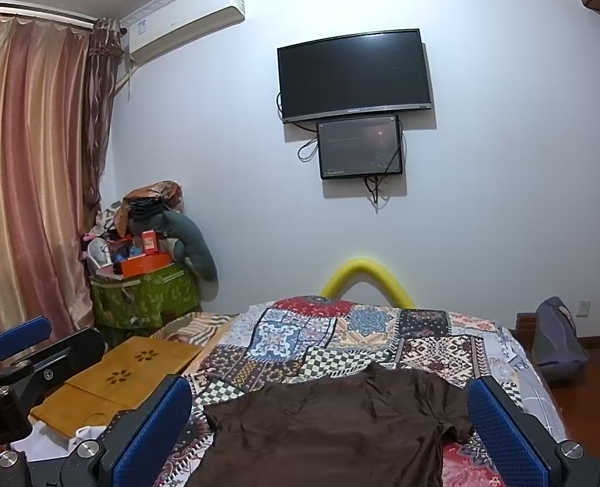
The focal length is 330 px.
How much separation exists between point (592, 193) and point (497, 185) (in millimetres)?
573

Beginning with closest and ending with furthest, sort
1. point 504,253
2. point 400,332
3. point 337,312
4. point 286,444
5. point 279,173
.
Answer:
point 286,444, point 400,332, point 337,312, point 504,253, point 279,173

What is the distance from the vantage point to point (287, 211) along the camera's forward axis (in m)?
1.732

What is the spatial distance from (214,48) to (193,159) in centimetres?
71.1

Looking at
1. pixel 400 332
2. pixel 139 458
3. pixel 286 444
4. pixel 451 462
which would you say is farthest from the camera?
pixel 400 332

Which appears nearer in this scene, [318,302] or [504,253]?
[318,302]

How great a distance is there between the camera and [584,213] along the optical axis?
1224mm

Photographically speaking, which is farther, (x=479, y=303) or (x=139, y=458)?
(x=479, y=303)

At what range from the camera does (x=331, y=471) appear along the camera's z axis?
34.4cm

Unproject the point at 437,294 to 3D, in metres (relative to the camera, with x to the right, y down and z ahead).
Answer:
(0.692, 0.247, 1.556)

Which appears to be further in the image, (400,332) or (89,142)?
(89,142)

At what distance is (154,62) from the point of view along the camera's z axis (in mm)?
1865

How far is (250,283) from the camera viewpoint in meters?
1.872

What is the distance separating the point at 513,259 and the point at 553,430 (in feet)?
3.976

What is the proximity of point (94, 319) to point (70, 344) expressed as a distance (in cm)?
188.7

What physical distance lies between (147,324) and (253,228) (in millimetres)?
779

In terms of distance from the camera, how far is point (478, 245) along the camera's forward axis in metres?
1.449

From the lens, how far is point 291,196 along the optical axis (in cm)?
171.4

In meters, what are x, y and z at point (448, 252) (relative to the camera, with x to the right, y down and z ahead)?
(0.725, 0.029, 1.504)

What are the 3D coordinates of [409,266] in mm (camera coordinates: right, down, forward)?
(544, 108, 1577)

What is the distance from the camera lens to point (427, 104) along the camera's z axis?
135.4 cm

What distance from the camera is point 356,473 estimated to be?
13.28 inches

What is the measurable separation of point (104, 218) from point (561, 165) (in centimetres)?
263.6
